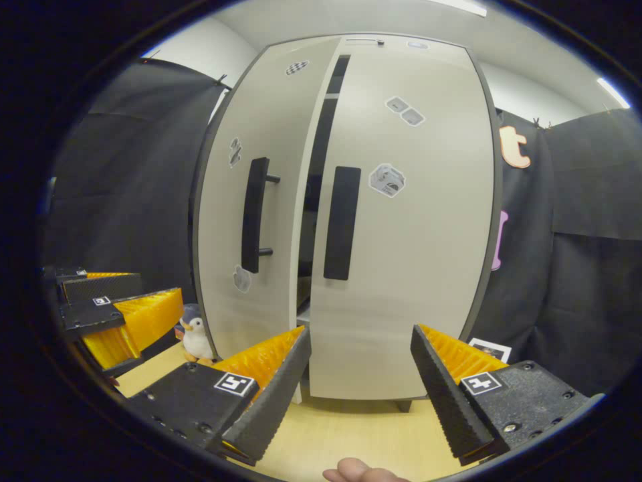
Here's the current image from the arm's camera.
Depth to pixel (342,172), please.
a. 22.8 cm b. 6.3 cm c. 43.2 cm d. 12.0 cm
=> a
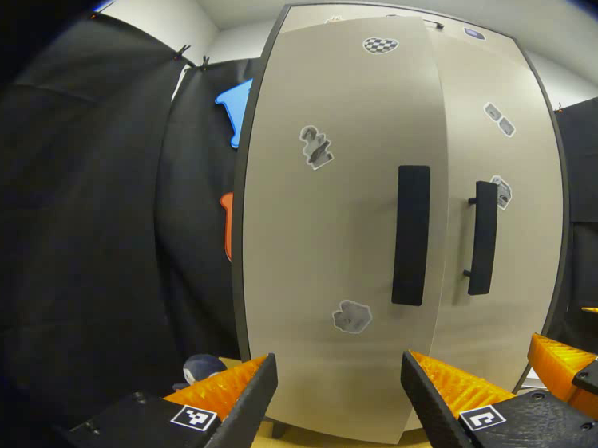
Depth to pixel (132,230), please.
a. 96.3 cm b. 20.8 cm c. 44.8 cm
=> c
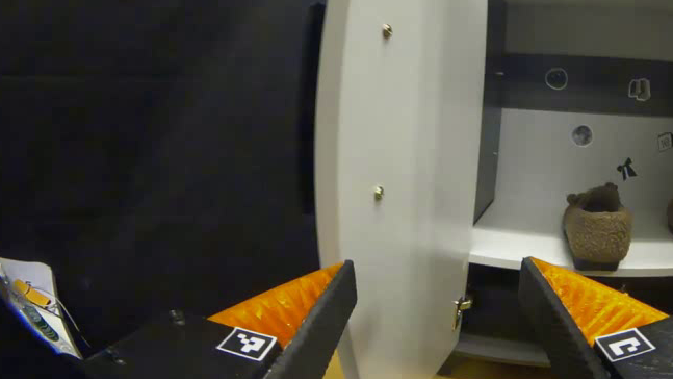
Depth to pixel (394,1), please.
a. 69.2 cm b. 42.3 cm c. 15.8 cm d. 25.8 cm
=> c
